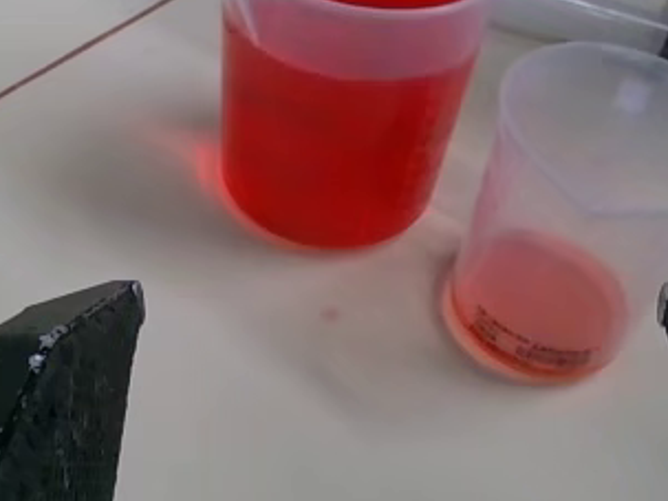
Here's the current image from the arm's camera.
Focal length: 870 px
pixel 512,276 depth estimate: 267 mm
range pixel 512,276 to pixel 115,360: 191 mm
pixel 386,173 camera range: 288 mm
pixel 386,173 to pixel 98,166 straight line: 109 mm
pixel 98,166 z distance from camera: 319 mm
pixel 351,413 camera distance: 266 mm
